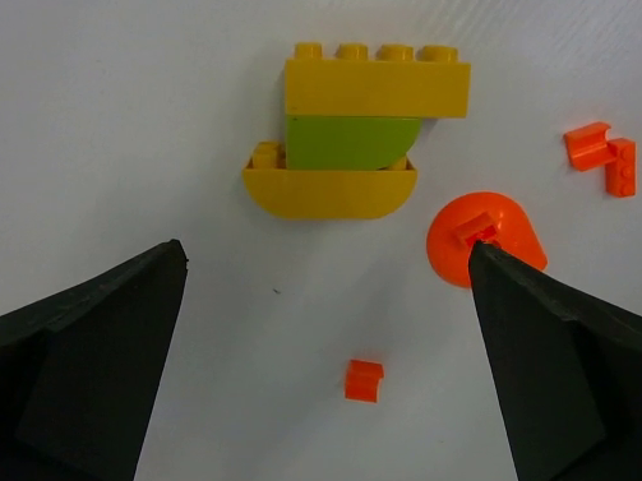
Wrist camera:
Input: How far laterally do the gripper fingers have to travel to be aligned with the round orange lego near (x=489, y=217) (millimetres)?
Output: right: 66 mm
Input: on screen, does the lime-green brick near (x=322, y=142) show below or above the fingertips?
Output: above
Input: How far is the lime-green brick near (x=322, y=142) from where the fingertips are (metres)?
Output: 0.046 m
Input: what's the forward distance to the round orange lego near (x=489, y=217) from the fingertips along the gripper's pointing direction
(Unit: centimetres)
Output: 4.5 cm
